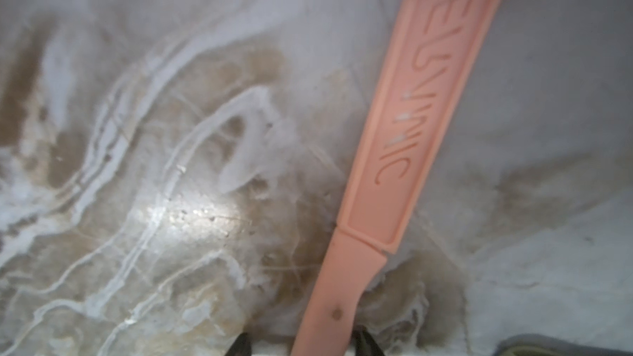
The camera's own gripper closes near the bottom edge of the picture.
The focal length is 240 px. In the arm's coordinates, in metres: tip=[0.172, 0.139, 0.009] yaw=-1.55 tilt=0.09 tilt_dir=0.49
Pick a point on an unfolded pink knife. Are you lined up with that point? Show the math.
Unfolded pink knife: at (402, 147)
Going straight down, the gripper lands at: (306, 346)
Gap right in the picture ≈ 0.024 m
Gap up in the picture ≈ 0.074 m
Picture right, in the arm's axes = (cos(yaw), sin(yaw)) = (cos(-1.55), sin(-1.55)) = (0.021, -1.000)
Picture up, in the arm's axes = (-sin(yaw), cos(yaw)) = (1.000, 0.021)
Move = gap right × picture right + gap up × picture up = 0.024 × (0.021, -1.000) + 0.074 × (1.000, 0.021) = (0.075, -0.022) m
Goal = tip + move = (0.172, 0.139) + (0.075, -0.022) = (0.247, 0.117) m
Length of the move = √(0.075² + (-0.022)²) = 0.078 m
Lined up (within 0.02 m)? 0.078 ≥ 0.02, so no
